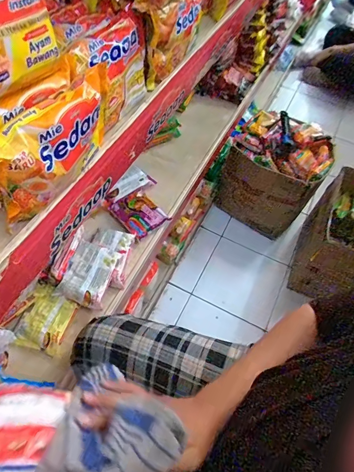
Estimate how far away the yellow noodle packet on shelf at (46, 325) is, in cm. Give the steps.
Opposite edges: (52, 286), (27, 347)
True size ~ 13.3 cm
Size in pixels = sqrt((52 - 27)**2 + (347 - 286)**2) = 66 px
Focal length ~ 330 px
Depth = focal length * true size / size in pixels = 330 * 13.3 / 66 = 66.5 cm
